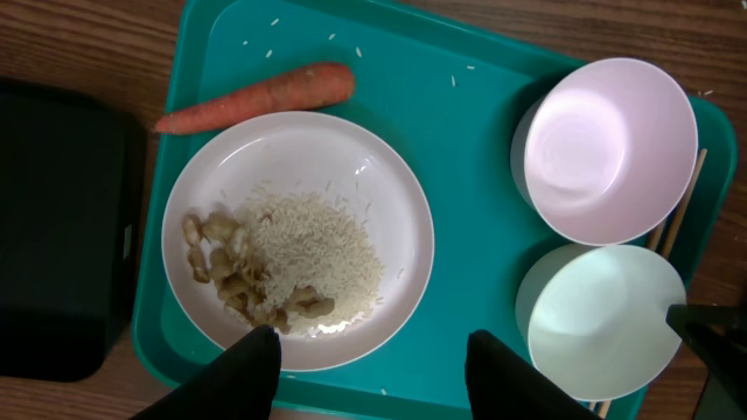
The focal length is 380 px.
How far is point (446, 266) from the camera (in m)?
0.295
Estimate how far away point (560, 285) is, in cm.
30.3
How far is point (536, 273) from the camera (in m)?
0.282
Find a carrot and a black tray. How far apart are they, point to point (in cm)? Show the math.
Carrot: pixel (259, 96), depth: about 23.4 cm
Black tray: pixel (58, 233), depth: about 26.2 cm
Gap across the image: about 17.3 cm
Depth gap = 26.2 - 23.4 = 2.8 cm
Straight-line distance = sqrt(gap across the image^2 + depth gap^2) = sqrt(17.3^2 + 2.8^2) = 17.5 cm
